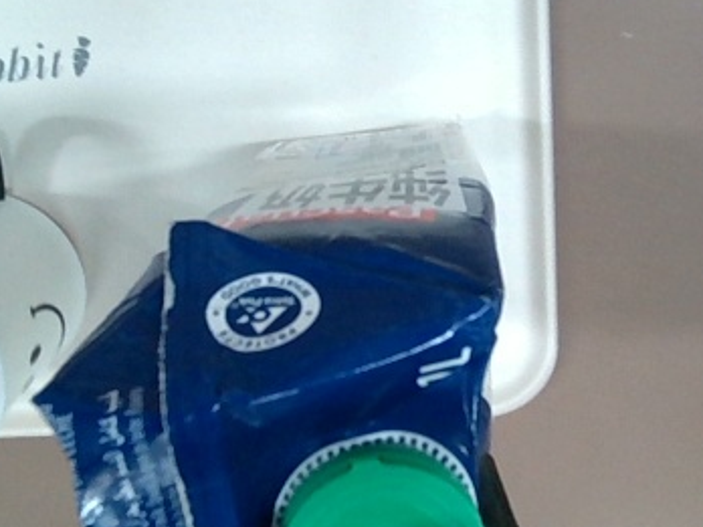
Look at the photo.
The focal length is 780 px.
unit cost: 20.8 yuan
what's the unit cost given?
The unit cost is 20.8 yuan.
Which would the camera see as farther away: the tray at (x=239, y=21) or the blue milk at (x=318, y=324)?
the tray
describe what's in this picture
A close-up from above of a 1L carton with a screw cap, over a pale tray with a smiley-faced round item at the left edge.
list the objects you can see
A milk carton, a white tray and part of a round white item with a face drawn on it, all on a brownish surface.
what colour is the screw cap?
green
